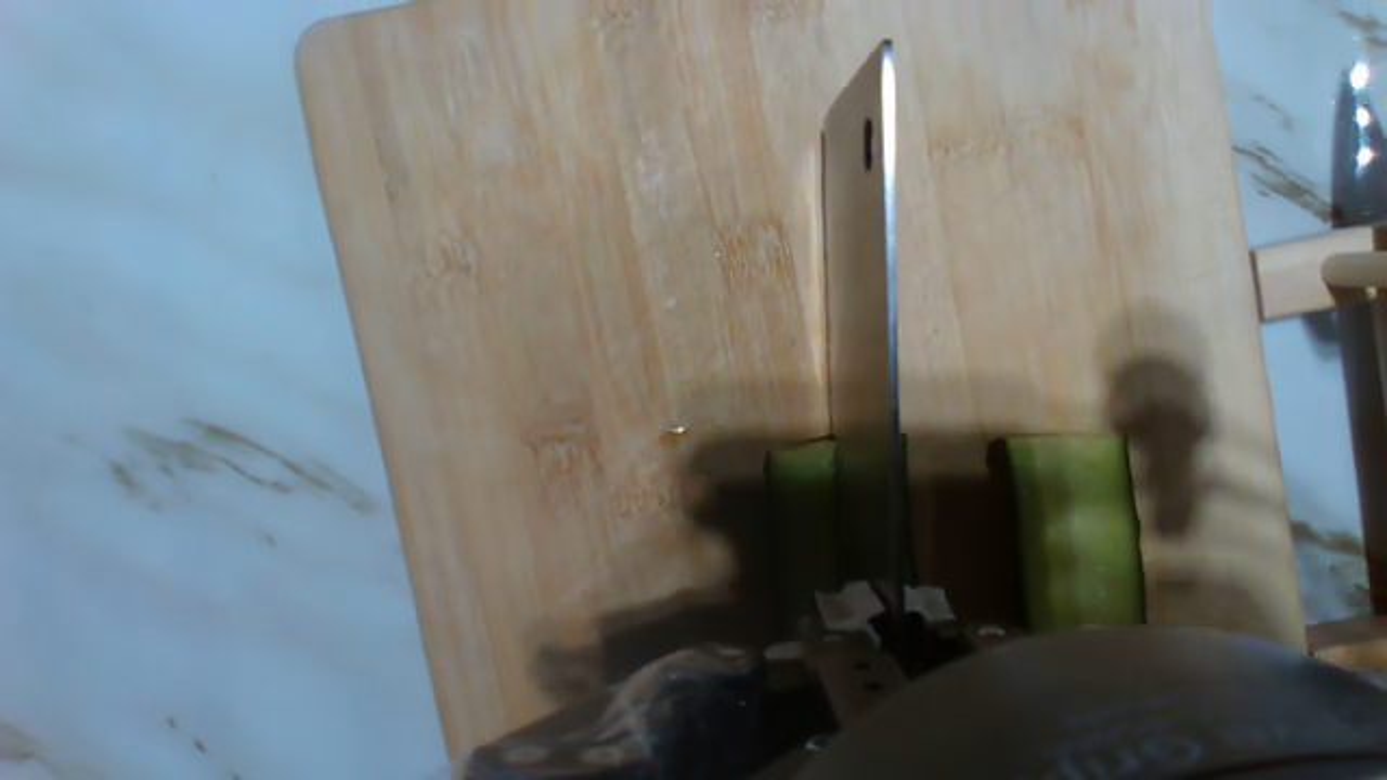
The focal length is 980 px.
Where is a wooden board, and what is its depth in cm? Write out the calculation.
Position in the image: (566, 144)
Endpoints: (370, 385), (1252, 276)
Span in the image = sqrt((1252 - 370)^2 + (385 - 276)^2) = 889 px
Real span ≈ 23.4 cm
Distance = focal length * real span / span in the image = 980 * 23.4 / 889 = 25.8 cm
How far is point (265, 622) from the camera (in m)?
0.283
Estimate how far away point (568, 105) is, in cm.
25.5
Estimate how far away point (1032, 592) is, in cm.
24.5
